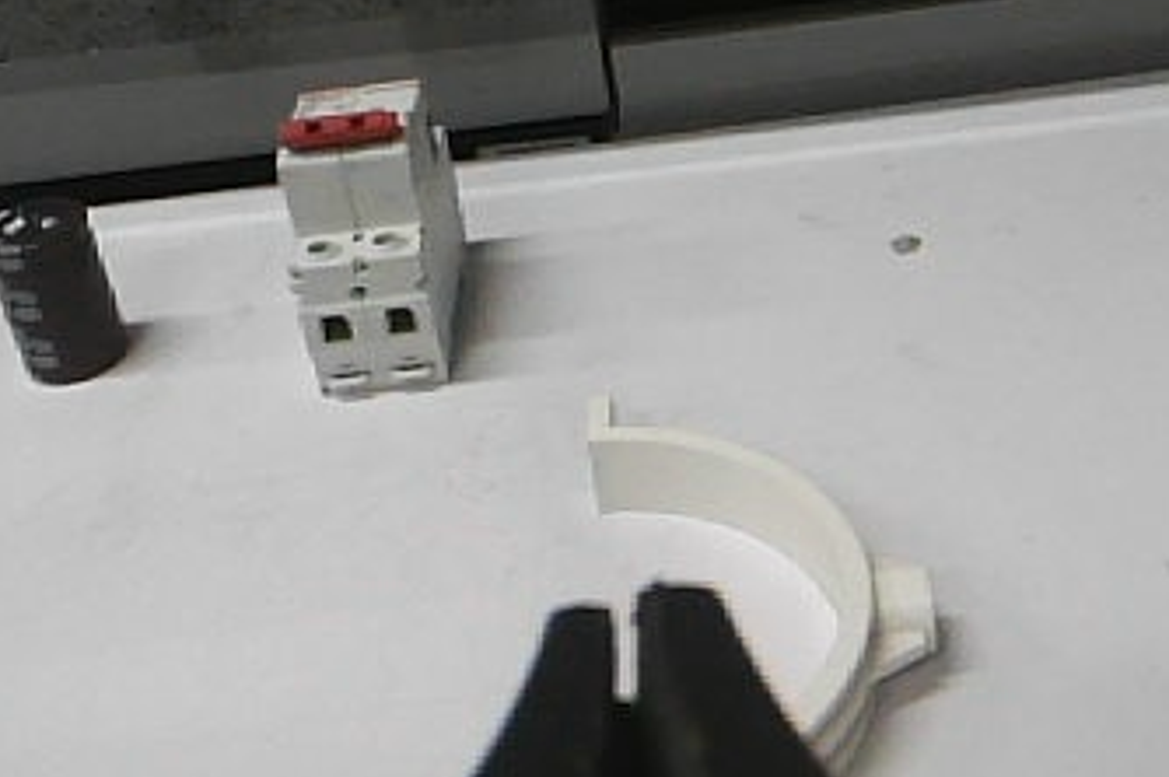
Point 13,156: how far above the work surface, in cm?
1.9
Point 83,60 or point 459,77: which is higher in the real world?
point 83,60
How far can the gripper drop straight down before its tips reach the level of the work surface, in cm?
16.9
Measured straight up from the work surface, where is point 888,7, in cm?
3.2
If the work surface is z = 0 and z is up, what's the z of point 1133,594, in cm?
0.0
